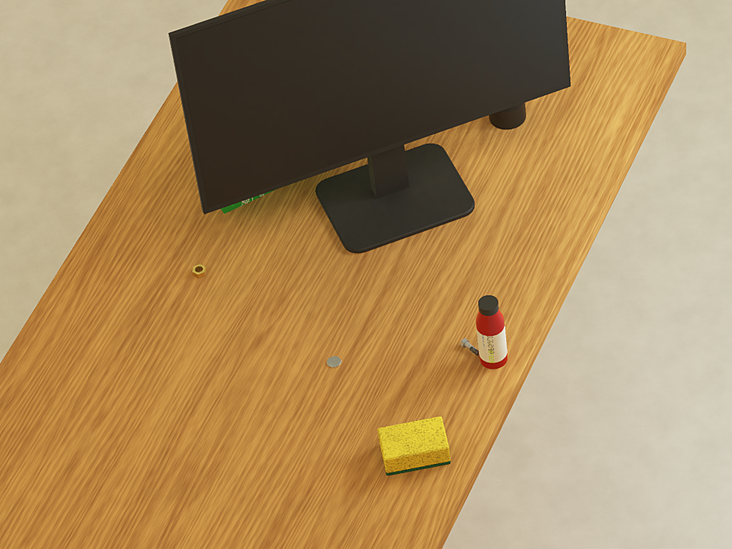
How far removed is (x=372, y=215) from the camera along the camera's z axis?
5.090 m

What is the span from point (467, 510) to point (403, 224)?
689mm

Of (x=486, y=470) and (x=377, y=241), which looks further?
(x=486, y=470)

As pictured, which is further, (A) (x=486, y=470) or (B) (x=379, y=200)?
(A) (x=486, y=470)

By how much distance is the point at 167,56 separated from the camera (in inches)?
250.75

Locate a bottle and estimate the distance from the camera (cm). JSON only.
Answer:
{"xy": [491, 333], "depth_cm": 480.9}

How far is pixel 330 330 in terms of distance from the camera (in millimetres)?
4952

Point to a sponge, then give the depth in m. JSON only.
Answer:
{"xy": [414, 446], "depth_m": 4.734}

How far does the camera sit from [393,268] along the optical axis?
502.5 cm

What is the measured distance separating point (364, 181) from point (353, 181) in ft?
0.061

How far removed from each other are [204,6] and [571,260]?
1667 millimetres

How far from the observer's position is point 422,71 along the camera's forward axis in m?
4.941

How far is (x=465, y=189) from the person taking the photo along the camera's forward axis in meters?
5.108

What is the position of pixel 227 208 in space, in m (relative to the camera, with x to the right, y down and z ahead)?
(-0.219, -0.105, 5.131)

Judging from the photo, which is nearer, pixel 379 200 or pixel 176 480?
pixel 176 480

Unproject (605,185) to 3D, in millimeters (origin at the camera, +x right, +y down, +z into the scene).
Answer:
(376, -140, 5100)

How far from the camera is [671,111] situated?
613.9cm

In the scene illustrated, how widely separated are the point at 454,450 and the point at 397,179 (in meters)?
0.530

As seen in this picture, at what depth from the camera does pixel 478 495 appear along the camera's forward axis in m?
5.569
